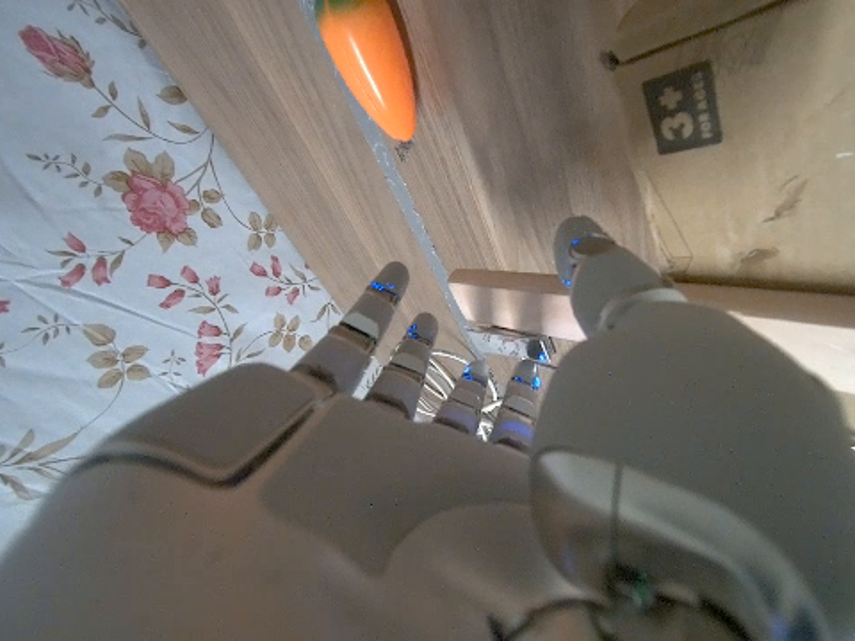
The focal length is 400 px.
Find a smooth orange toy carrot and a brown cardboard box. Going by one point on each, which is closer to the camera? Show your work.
Smooth orange toy carrot: pixel (355, 25), depth ≈ 19.0 cm
Brown cardboard box: pixel (829, 127), depth ≈ 9.3 cm
Depths: 9.3 < 19.0
Closer to the camera: brown cardboard box
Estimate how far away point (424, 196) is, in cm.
30.0
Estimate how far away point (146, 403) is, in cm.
43.6
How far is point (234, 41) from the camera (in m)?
0.300
